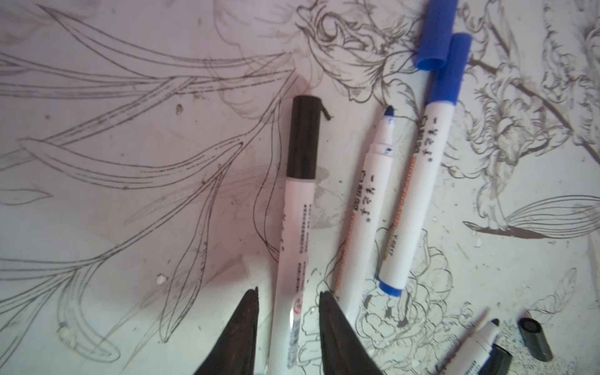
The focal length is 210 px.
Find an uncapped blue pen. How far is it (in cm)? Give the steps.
Position in the image: (360, 221)
Opposite edges: (352, 213), (379, 220)
Size in pixels = sqrt((379 - 352)^2 + (220 - 213)^2) = 28 px
Physical size: about 1.4 cm
Depth = focal length * physical size / size in pixels = 210 * 1.4 / 28 = 10.5 cm
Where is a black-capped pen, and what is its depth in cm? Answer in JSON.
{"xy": [293, 234], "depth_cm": 10.0}
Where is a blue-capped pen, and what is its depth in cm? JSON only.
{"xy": [418, 181], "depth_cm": 11.6}
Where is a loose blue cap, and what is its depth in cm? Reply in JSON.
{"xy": [434, 32], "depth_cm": 10.6}
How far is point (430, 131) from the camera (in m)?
0.113
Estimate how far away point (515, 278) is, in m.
0.167
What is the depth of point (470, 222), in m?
0.146
